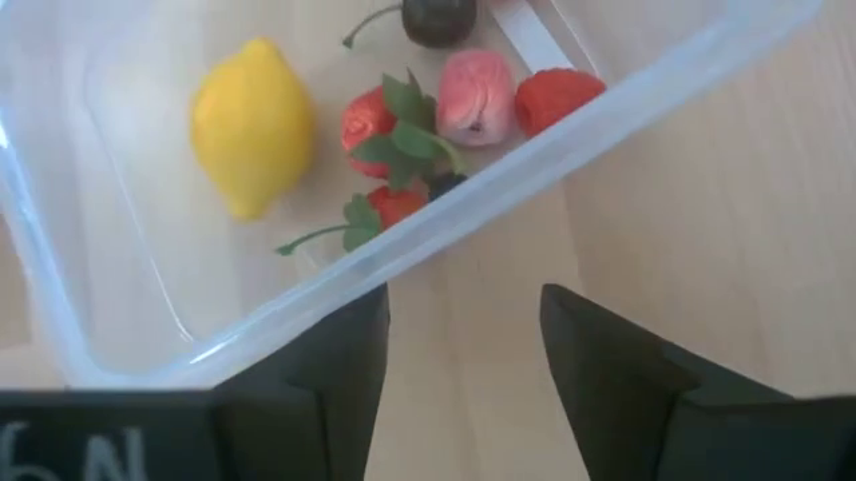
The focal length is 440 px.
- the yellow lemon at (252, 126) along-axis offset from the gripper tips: 4.3 cm
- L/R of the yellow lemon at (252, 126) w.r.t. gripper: left
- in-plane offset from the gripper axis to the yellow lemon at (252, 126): 6.6 cm left and 4.2 cm up
